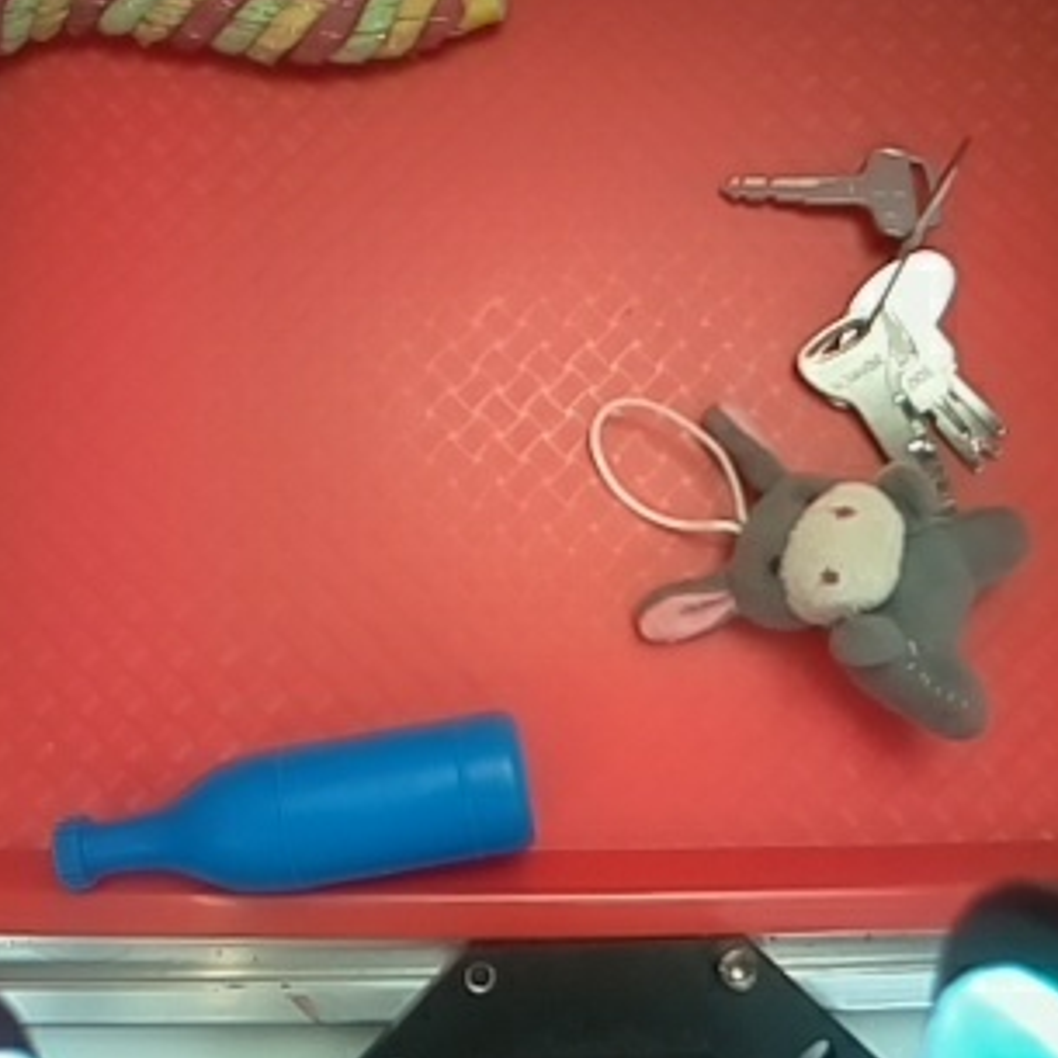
1. i need the depth for the blue bottle at (310, 803)
Roughly is fine.
10 in
2. I'm curious how long the blue bottle at (310, 803) is. Roughly is fine.
4 in
3. Give the 3D distance separating the grey plush keychain at (855, 563) and the red tray at (258, 508). Roughly is fine.
6 in
